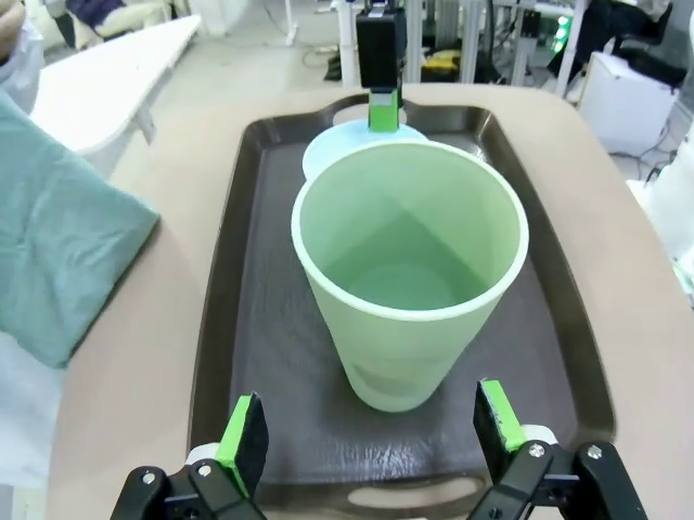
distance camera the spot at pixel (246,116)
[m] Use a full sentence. The spot at pixel (246,116) sits 0.481 meters from the camera.
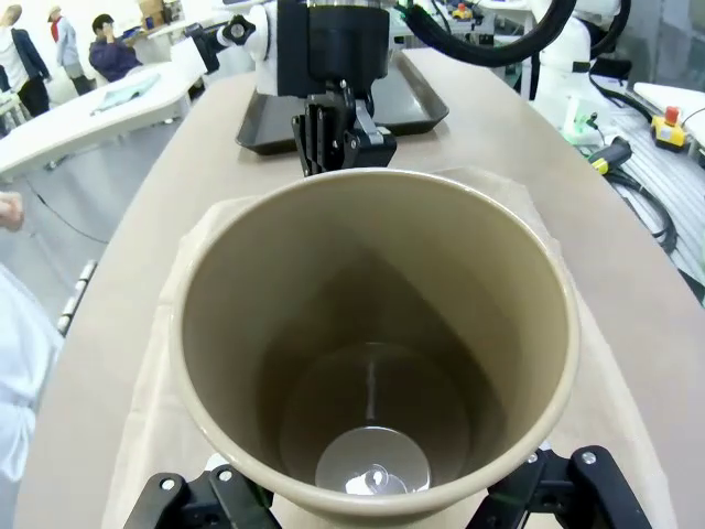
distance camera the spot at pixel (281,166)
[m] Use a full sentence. The spot at pixel (281,166) sits 0.467 meters from the camera.
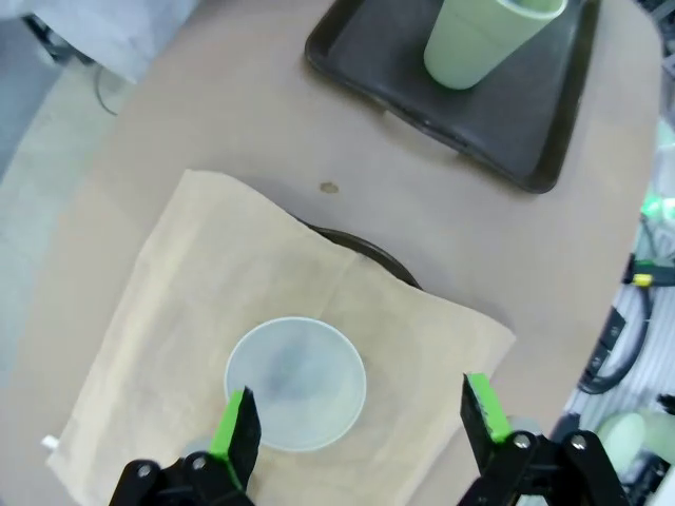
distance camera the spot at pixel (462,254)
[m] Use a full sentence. The spot at pixel (462,254) sits 0.362 meters from the camera.
